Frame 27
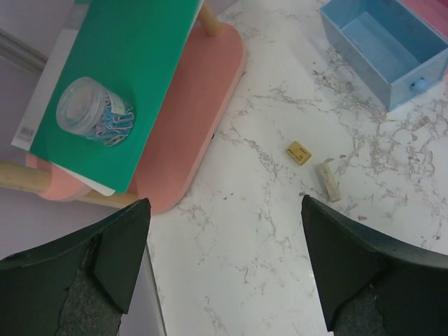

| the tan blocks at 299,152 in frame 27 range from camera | 411 millimetres. |
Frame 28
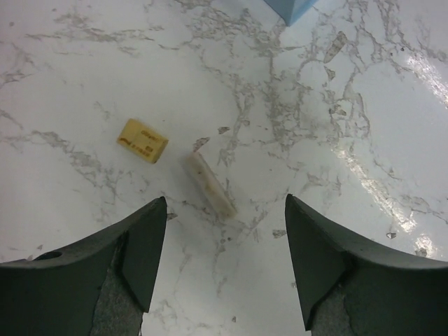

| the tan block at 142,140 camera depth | 206 millimetres. |
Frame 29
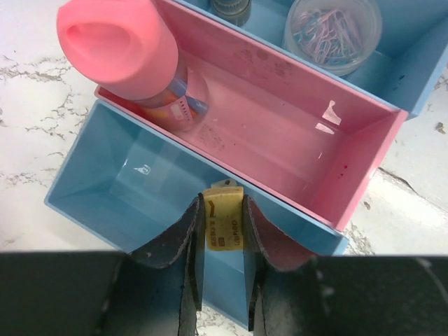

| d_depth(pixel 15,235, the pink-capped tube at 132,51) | 137 millimetres. |
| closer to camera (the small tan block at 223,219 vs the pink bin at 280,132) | The small tan block. |
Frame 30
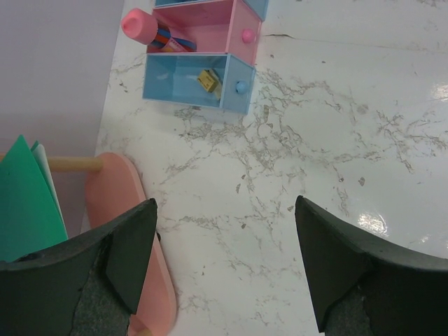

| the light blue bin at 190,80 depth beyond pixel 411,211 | 166 millimetres. |
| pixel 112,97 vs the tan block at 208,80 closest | The tan block at 208,80. |
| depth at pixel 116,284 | 94 millimetres. |
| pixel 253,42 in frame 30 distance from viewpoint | 416 millimetres. |
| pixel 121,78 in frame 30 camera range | 597 millimetres. |
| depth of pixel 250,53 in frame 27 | 513 millimetres. |
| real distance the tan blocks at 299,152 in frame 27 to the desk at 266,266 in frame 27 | 175 millimetres. |
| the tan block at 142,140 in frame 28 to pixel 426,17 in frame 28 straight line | 231 millimetres. |
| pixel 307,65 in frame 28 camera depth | 209 millimetres. |
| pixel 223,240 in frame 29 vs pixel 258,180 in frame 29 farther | Pixel 258,180 in frame 29. |
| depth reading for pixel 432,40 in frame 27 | 329 millimetres. |
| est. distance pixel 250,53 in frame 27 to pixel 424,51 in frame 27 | 273 millimetres. |
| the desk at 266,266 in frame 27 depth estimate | 401 millimetres. |
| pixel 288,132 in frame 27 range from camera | 440 millimetres. |
